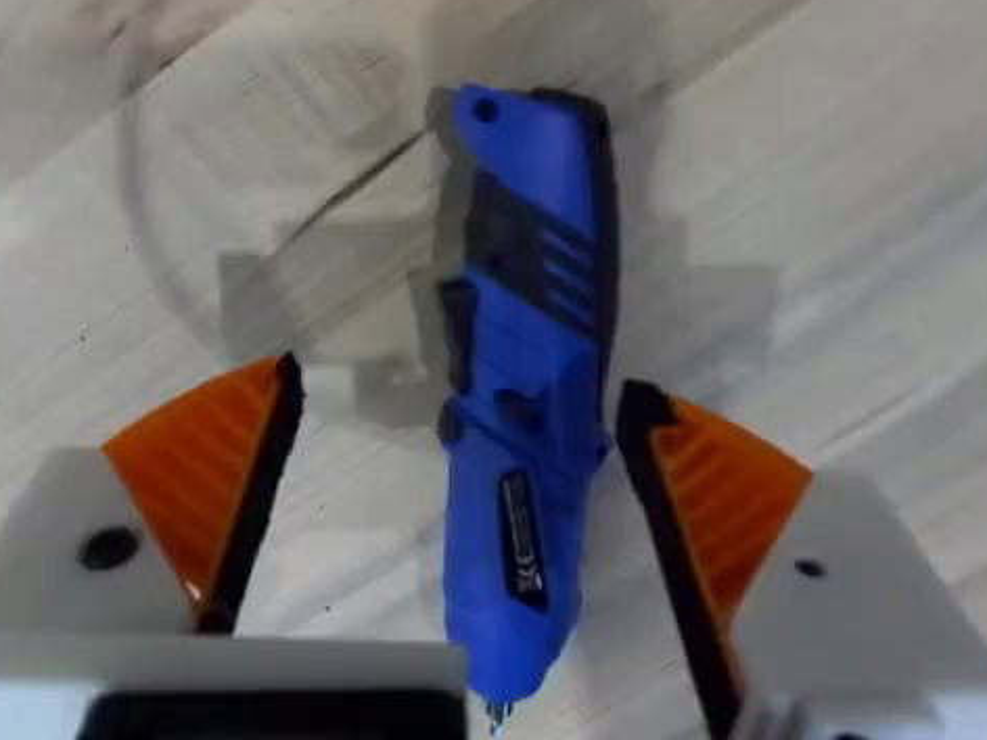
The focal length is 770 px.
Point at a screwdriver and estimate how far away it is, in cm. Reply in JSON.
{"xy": [519, 385], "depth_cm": 22.2}
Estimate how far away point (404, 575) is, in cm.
28.7
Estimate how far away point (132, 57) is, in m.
0.22
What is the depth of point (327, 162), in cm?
23.6
